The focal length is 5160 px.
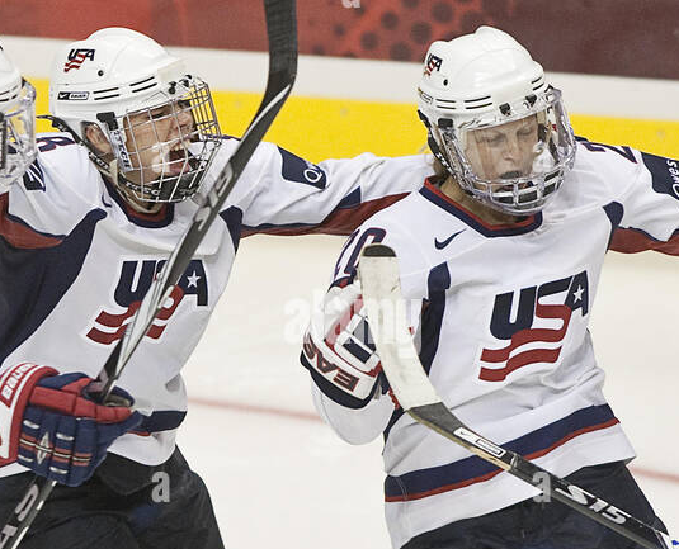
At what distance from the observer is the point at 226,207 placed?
25.5ft

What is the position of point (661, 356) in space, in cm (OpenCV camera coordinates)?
(86, 22, 1368)

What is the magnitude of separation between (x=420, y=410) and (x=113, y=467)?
829mm

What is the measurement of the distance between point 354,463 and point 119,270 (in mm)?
4597

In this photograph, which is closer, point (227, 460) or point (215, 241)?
point (215, 241)

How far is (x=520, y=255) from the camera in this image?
291 inches

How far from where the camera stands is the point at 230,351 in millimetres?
13593

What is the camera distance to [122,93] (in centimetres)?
745

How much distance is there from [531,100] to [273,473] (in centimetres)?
472

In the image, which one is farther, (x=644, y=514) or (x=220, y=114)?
(x=220, y=114)

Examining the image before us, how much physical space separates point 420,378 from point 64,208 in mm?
777

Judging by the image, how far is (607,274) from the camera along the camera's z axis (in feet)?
49.5

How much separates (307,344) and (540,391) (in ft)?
1.36

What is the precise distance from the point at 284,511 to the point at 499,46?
4.20 m

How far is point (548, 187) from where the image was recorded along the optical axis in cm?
731

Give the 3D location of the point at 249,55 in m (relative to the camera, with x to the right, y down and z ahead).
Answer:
(-0.28, -0.68, 16.05)

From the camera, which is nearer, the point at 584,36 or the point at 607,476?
the point at 607,476

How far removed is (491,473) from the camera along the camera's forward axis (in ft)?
24.3

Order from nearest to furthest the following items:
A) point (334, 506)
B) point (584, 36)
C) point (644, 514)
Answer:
point (644, 514)
point (334, 506)
point (584, 36)

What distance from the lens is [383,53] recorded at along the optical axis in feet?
52.2

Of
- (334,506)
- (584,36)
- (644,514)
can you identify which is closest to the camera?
(644,514)

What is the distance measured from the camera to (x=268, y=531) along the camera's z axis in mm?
11249

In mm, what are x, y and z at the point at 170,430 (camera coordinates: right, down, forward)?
(-256, 237, 7826)
